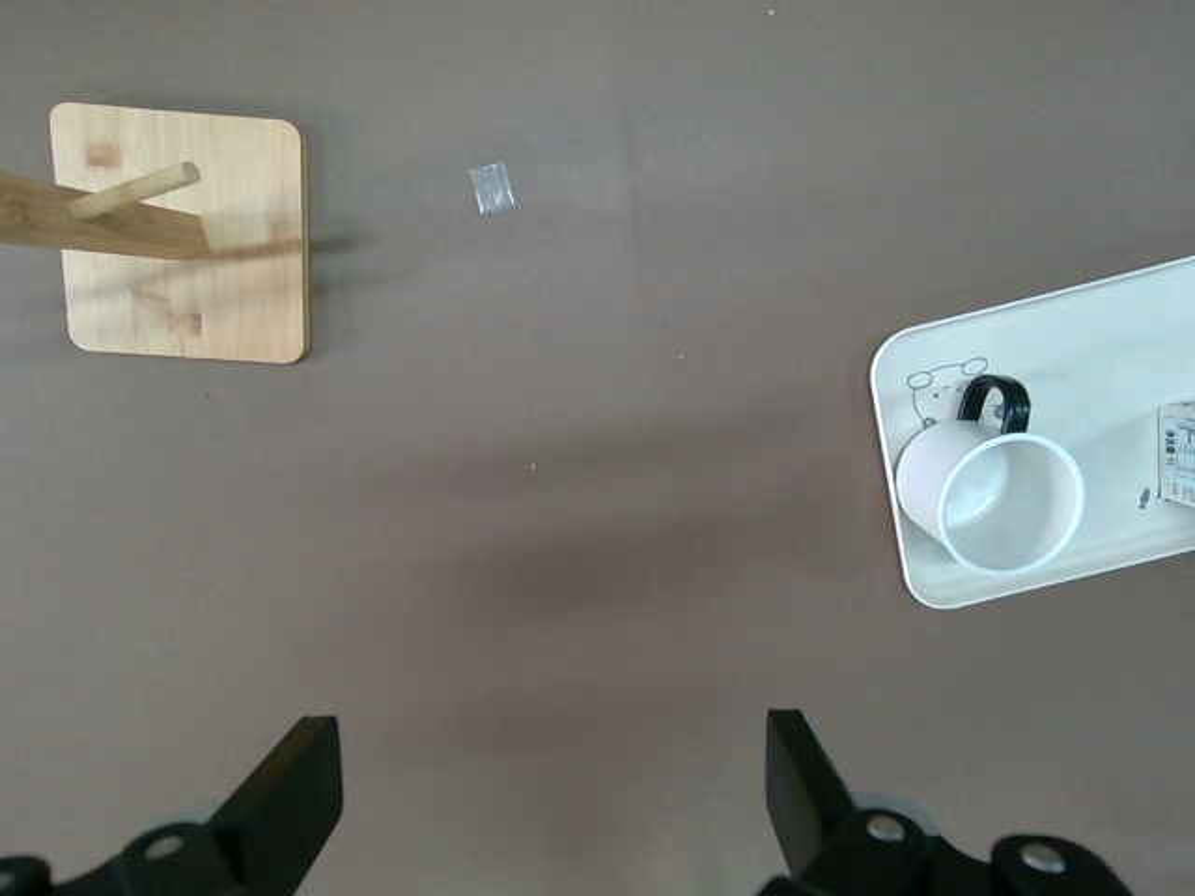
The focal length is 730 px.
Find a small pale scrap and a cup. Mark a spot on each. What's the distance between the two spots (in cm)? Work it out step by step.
Small pale scrap: at (492, 185), depth: about 48.6 cm
Cup: at (998, 495), depth: about 53.6 cm
Offset in the image plane: about 42.5 cm
Depth offset = 53.6 - 48.6 = 5.0 cm
Total distance = sqrt(offset in the image plane^2 + depth offset^2) = sqrt(42.5^2 + 5.0^2) = 42.8 cm
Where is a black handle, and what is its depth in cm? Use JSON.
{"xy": [1014, 392], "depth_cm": 45.7}
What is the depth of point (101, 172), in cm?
47.2
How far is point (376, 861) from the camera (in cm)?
59.5
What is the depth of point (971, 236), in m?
0.500
